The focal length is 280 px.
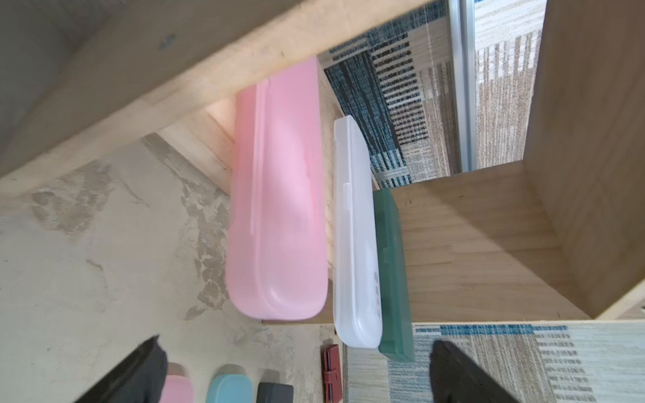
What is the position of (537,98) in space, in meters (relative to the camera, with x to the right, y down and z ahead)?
(0.231, -0.105, 0.322)

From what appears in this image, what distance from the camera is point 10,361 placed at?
7.48 inches

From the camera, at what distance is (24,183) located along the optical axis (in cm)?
14.9

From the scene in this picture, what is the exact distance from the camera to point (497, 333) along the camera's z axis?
0.713 meters

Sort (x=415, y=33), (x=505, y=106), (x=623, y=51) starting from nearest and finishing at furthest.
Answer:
(x=623, y=51) < (x=415, y=33) < (x=505, y=106)

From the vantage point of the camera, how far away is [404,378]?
751 mm

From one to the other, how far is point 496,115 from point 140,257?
63.8cm

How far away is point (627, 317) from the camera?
12.15 inches

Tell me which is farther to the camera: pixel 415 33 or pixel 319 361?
pixel 319 361

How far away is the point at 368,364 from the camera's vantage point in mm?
801

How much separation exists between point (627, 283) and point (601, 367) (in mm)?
557

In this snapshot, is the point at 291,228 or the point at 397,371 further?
the point at 397,371

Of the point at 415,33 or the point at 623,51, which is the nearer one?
the point at 623,51

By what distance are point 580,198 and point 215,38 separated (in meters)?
0.333

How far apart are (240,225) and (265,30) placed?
0.237ft

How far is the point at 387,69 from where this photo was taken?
50.0cm

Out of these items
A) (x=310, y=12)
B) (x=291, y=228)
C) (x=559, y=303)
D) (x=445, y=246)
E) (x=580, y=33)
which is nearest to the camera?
(x=310, y=12)

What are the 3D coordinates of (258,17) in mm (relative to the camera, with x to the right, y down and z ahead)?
(-20, -52, 83)

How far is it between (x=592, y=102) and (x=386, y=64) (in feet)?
1.058

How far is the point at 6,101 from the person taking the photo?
21.1cm

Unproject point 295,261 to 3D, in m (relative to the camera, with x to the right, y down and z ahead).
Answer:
(-0.014, 0.027, 0.138)

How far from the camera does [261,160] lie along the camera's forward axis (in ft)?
0.423

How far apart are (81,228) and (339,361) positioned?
603 mm
